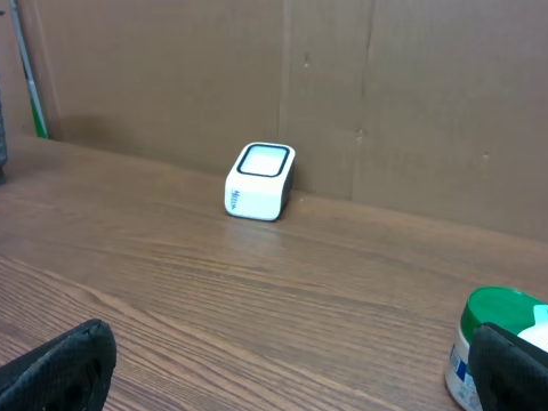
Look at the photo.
Query: left/right distance from the fingertips to the green lid at pixel 499,306
I need it in inches. Roughly is fine. Use signs: + is right.
Result: 6
Query: Along the tool's pointing axis, how far past the tip is the green lid at pixel 499,306? I need it in inches. Roughly is fine.
Result: 6
